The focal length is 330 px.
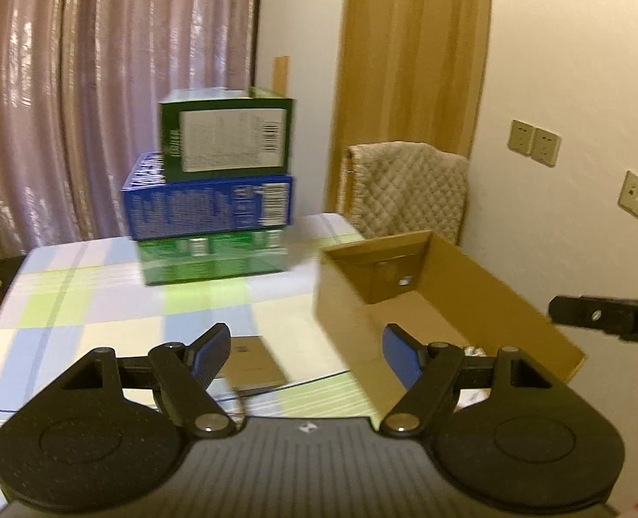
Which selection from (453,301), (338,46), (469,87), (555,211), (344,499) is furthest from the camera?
(469,87)

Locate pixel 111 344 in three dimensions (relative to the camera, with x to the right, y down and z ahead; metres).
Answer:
(-0.313, 0.132, 0.408)

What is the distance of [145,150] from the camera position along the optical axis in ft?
4.098

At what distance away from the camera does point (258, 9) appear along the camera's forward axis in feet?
3.563

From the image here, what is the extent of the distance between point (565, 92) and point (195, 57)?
1348mm

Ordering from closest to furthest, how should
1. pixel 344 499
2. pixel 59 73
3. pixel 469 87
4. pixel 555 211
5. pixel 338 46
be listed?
1. pixel 344 499
2. pixel 338 46
3. pixel 555 211
4. pixel 469 87
5. pixel 59 73

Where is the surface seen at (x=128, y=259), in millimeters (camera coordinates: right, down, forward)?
(-390, 2, 588)

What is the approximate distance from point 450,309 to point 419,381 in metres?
0.486

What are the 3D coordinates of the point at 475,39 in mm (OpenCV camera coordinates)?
(472, -642, 718)

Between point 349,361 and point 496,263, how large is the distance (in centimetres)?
73.7

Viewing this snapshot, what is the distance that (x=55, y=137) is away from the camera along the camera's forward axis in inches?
39.72

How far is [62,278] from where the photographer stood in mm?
504

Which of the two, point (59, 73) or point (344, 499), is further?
point (59, 73)

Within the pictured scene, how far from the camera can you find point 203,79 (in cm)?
118.2

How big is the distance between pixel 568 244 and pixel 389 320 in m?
0.587

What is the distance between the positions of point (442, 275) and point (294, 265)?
279 mm

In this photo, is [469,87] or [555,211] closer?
[555,211]

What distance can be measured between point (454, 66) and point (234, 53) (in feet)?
3.166

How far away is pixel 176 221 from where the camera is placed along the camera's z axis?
0.482m

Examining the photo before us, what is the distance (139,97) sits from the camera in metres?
1.120

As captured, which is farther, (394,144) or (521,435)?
(394,144)

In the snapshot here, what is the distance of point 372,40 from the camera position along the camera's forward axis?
2.060ft

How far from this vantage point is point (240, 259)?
56.2cm
